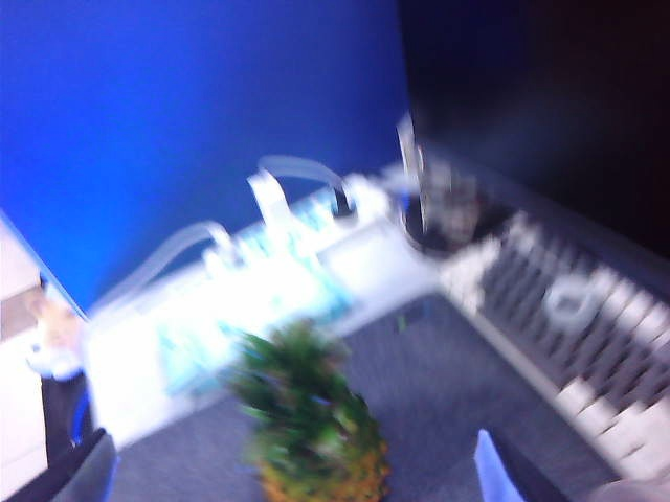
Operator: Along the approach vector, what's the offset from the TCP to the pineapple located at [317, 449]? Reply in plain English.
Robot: Measured along the approach axis, the fingertips are short of the pineapple located at [317, 449] by 14.1 cm.
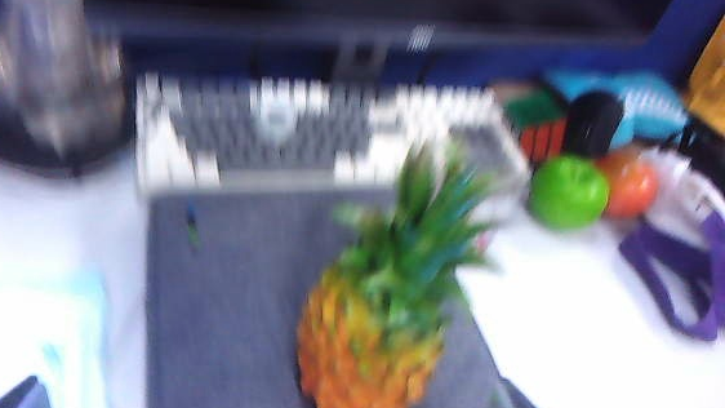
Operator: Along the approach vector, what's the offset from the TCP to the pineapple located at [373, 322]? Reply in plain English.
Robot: Measured along the approach axis, the fingertips are short of the pineapple located at [373, 322] by 20.0 cm.
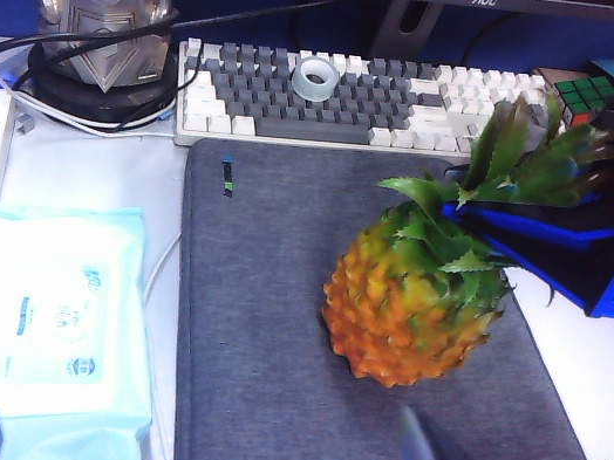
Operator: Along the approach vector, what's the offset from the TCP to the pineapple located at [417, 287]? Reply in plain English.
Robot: Measured along the approach axis, the fingertips are short of the pineapple located at [417, 287] by 17.4 cm.
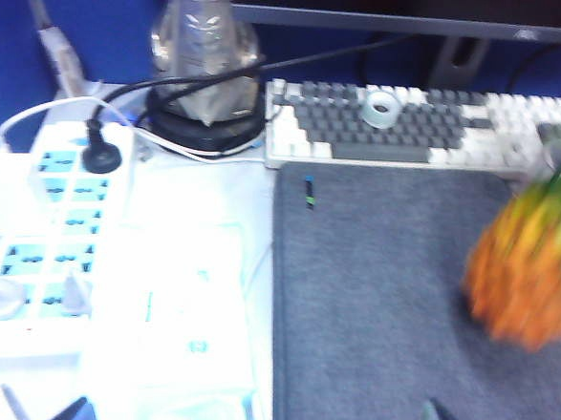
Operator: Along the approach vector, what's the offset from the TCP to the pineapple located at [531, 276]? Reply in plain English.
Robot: Measured along the approach axis, the fingertips are short of the pineapple located at [531, 276] by 18.6 cm.
